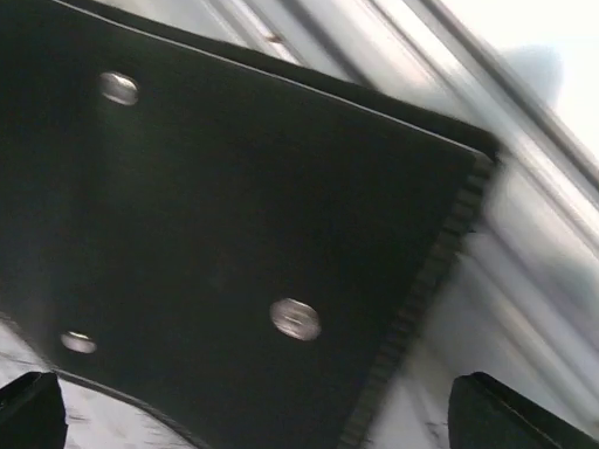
<question>What's the z-distance of point (81,106) from the camera?</question>
<answer>~12.1 cm</answer>
<question>At what distance from the camera does point (479,388) appear?</question>
<answer>~8.6 cm</answer>
<question>which is nearer, point (579,64) or point (33,357)</question>
<answer>point (579,64)</answer>
<question>depth check: point (137,373) vs point (390,296), which is farther</question>
<answer>point (137,373)</answer>
<question>Let me know the depth of point (418,106).</question>
<answer>~9.9 cm</answer>
<question>How far does point (33,357) sit from point (418,106)?</question>
<answer>~15.3 cm</answer>
